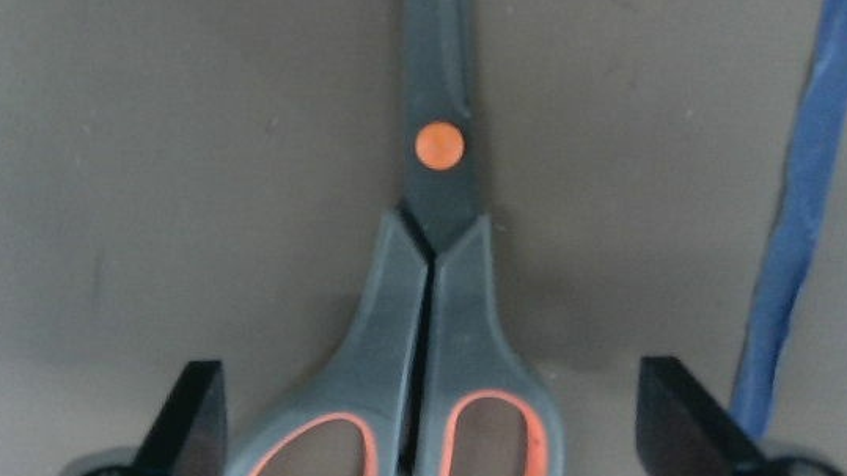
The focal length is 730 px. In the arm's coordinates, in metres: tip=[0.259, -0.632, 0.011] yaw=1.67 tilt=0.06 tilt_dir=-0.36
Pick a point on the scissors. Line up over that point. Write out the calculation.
Scissors: pixel (426, 307)
Going straight down, the gripper lands at: (426, 435)
Offset right in the image ≈ 0.001 m
Offset up in the image ≈ 0.028 m
Image right, in the arm's axes = (cos(yaw), sin(yaw)) = (cos(1.67), sin(1.67)) = (-0.099, 0.995)
Image up, in the arm's axes = (-sin(yaw), cos(yaw)) = (-0.995, -0.099)
Move = offset right * image right + offset up * image up = 0.001 * (-0.099, 0.995) + 0.028 * (-0.995, -0.099) = (-0.028, -0.002) m
Target = tip + move = (0.259, -0.632) + (-0.028, -0.002) = (0.231, -0.634) m
Length of the move = sqrt((-0.028)^2 + (-0.002)^2) = 0.028 m
Lined up before the move (within 0.02 m)? 0.028 >= 0.02, so no
